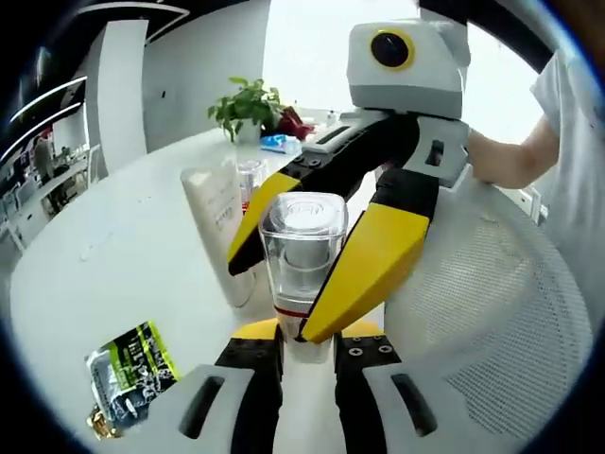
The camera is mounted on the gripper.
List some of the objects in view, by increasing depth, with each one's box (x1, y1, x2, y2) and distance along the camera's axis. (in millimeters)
- white bottle: [181, 162, 254, 307], 128 mm
- blue white packet: [260, 134, 302, 154], 742 mm
- green potted plant: [207, 77, 282, 143], 771 mm
- red bag: [275, 107, 314, 141], 894 mm
- white bottle: [326, 110, 338, 128], 1347 mm

